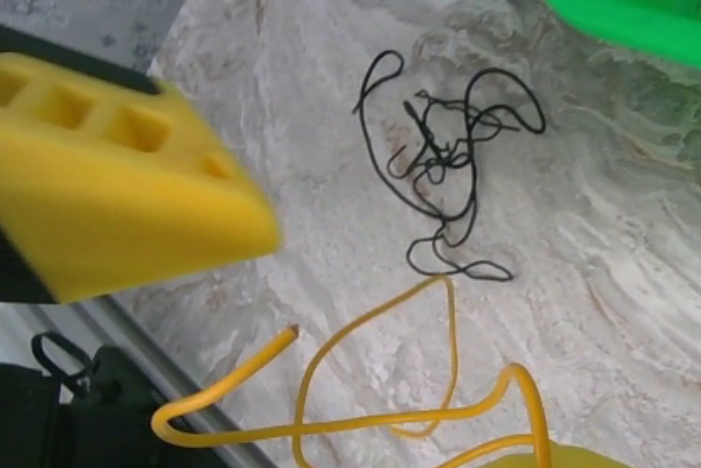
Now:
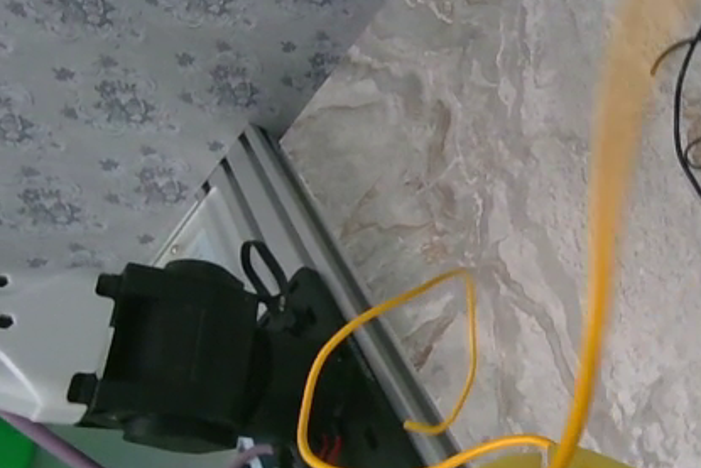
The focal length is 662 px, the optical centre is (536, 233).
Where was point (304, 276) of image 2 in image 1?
[105, 353]
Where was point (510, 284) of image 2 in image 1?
[282, 307]
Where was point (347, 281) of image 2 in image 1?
[146, 347]
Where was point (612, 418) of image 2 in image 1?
[373, 387]
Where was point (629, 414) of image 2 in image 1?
[384, 380]
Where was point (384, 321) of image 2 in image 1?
[185, 371]
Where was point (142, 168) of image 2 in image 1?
out of view
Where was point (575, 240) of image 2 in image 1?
[324, 258]
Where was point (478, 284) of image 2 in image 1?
[257, 315]
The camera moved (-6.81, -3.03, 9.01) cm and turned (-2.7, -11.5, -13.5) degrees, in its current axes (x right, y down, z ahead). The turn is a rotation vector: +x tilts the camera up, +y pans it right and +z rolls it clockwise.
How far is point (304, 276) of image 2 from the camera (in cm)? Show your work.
Same point in image 1: (105, 353)
Lens distortion: small
With the camera's turn undone = (105, 353) rotated by (2.7, 11.5, 13.5) degrees = (264, 233)
Parallax in y = 233 − 276 = -43 px
Pixels from centre = 233 − 233 = 0 px
Depth = (focal length × move down − pixels from centre × move ahead) ÷ parallax = (662 × (-3.03) − 0 × 9.01) ÷ (-43) = (-2005.86 − 0) ÷ (-43) = -2005.86 ÷ (-43) = 46.6 cm
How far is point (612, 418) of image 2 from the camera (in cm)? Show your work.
Same point in image 1: (373, 387)
Lens distortion: small
With the camera's turn undone = (373, 387) rotated by (2.7, 11.5, 13.5) degrees = (482, 325)
Parallax in x = 482 − 612 = -130 px
Pixels from centre = 482 − 536 = -54 px
Depth = (focal length × move right − pixels from centre × move ahead) ÷ parallax = (662 × (-6.81) − (-54) × 9.01) ÷ (-130) = (-4508.22 − (-486.54)) ÷ (-130) = -4021.68 ÷ (-130) = 30.9 cm
